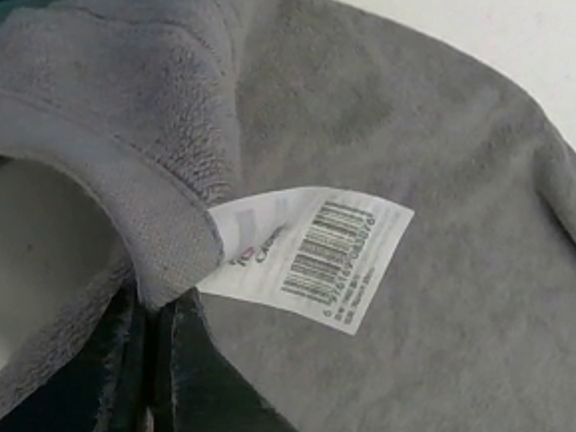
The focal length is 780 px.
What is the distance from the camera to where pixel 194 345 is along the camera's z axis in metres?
0.110

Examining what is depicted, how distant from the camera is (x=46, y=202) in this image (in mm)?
356

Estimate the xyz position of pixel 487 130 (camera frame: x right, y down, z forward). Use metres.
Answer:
(0.116, -0.051, 0.471)

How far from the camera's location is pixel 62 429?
0.081 meters

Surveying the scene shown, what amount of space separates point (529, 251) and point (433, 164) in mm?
99

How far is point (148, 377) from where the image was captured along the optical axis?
0.106 m

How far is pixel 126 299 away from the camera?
13.2cm

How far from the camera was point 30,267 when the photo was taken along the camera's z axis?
352 millimetres

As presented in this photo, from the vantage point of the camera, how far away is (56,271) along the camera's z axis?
35.9cm

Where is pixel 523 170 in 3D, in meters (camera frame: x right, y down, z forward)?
(0.142, -0.029, 0.490)

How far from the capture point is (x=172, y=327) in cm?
11.7

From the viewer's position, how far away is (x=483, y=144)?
470mm

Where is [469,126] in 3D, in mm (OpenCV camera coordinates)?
(104, -53, 462)
